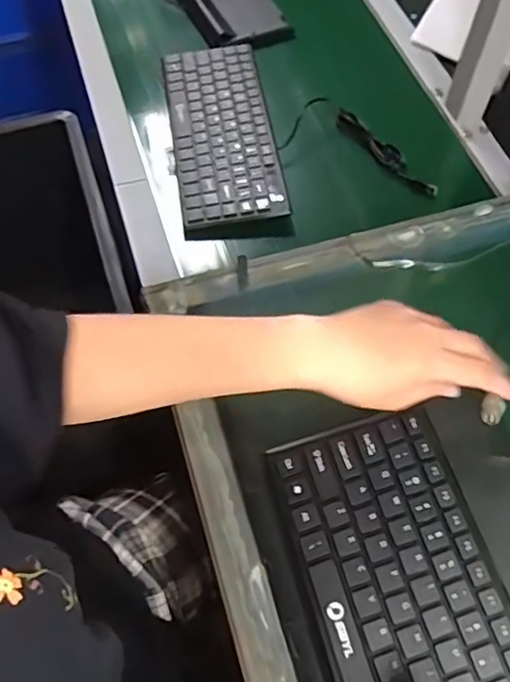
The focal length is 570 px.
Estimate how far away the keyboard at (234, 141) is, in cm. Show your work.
Edge pixels: (209, 49), (239, 236)
Real size: about 23.8 cm
Size in pixels = sqrt((239 - 209)^2 + (236 - 49)^2) = 189 px
Depth = focal length * real size / size in pixels = 570 * 23.8 / 189 = 71.8 cm
